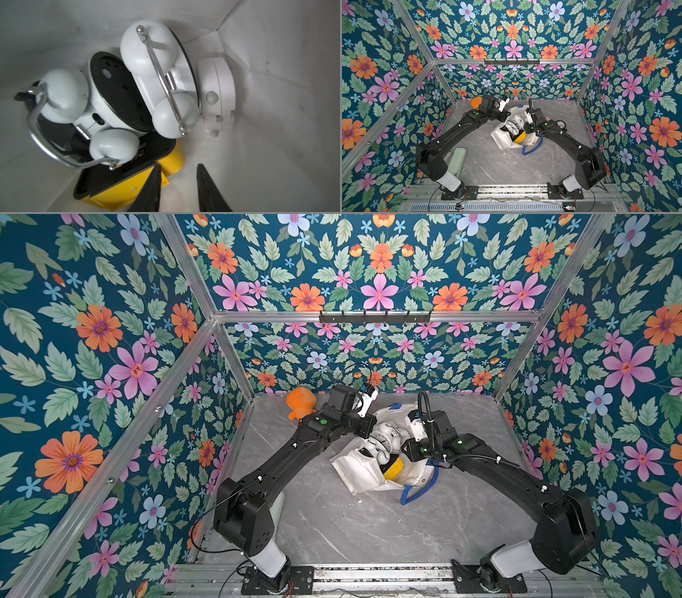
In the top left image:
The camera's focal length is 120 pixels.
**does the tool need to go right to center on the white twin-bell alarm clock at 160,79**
no

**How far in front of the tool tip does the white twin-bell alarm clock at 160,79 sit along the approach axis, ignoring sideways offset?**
Estimated 0.036 metres.

